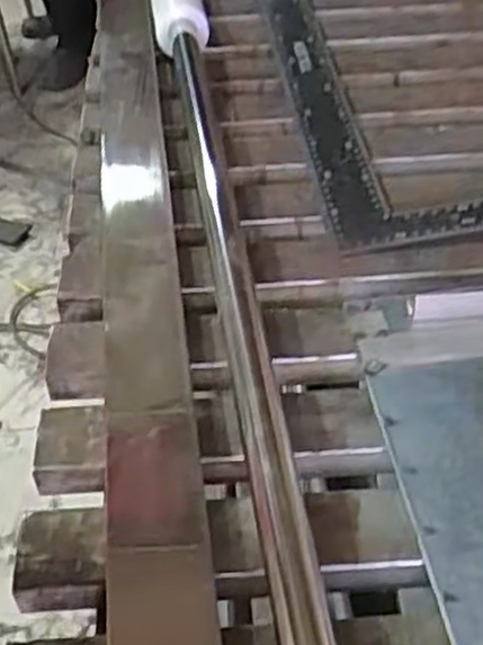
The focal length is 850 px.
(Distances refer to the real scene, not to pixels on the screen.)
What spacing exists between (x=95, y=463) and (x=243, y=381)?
0.099 m

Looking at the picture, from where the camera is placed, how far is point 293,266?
58.5 centimetres

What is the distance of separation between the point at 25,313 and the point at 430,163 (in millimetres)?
1329

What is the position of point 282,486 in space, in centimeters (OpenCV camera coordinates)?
(1.9, 7.7, 39.3)

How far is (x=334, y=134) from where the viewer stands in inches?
26.81

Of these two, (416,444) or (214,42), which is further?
(214,42)

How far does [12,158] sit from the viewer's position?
2.360 meters

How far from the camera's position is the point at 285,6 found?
32.85 inches

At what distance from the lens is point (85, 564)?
0.417 meters

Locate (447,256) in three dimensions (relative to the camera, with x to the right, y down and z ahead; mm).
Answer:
(139, -44, 580)

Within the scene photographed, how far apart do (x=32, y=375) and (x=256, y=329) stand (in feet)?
4.426

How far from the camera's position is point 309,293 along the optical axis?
22.49 inches

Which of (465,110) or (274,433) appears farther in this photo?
(465,110)

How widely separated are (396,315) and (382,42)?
0.376 meters

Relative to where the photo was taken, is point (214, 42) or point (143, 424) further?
point (214, 42)

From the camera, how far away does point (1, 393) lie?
1713 mm

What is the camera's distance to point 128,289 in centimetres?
53.5

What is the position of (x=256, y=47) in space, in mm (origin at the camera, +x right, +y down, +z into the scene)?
(13, -251, 809)

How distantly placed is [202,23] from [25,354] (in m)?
1.124

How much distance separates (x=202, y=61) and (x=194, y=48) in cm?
1.2

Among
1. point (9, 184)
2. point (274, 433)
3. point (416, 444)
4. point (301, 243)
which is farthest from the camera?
point (9, 184)

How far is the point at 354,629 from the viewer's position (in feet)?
1.263

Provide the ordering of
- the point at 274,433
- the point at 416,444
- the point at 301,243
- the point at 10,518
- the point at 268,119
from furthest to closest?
1. the point at 10,518
2. the point at 268,119
3. the point at 301,243
4. the point at 416,444
5. the point at 274,433
